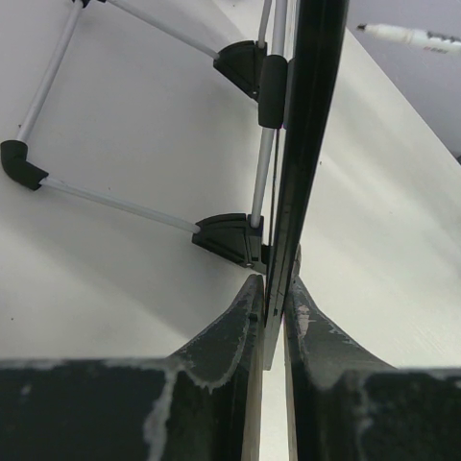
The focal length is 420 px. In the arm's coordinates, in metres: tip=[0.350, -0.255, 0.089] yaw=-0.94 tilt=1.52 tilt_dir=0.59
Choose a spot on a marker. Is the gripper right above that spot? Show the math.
Marker: pixel (435, 42)
Where the gripper would land: (168, 351)
Error right in the picture: about 0.080 m
Error up in the picture: about 0.167 m
Picture right, in the arm's axes = (cos(yaw), sin(yaw)) = (cos(-0.94), sin(-0.94)) = (0.590, -0.808)
Picture up, in the arm's axes = (-sin(yaw), cos(yaw)) = (0.808, 0.590)
Move = error right * picture right + error up * picture up = 0.080 * (0.590, -0.808) + 0.167 * (0.808, 0.590) = (0.182, 0.034) m
Goal = tip + move = (0.350, -0.255) + (0.182, 0.034) = (0.532, -0.221) m
Length of the move = sqrt(0.182^2 + 0.034^2) = 0.185 m
Lined up (within 0.02 m)? 0.185 >= 0.02, so no
